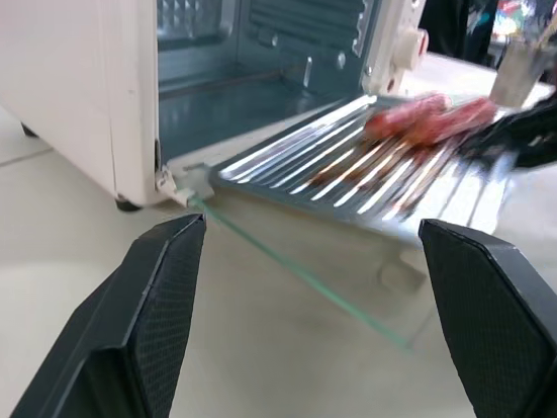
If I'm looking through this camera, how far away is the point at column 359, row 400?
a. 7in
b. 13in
a
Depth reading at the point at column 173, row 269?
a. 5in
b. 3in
b
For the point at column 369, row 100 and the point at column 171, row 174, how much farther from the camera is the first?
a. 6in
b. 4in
a
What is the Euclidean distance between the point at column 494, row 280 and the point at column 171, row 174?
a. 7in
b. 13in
a
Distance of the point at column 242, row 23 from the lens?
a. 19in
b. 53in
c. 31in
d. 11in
a
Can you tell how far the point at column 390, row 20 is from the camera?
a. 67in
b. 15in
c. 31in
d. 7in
b
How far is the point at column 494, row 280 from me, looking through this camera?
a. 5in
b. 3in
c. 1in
b
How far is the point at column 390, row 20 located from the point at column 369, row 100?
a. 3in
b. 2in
a
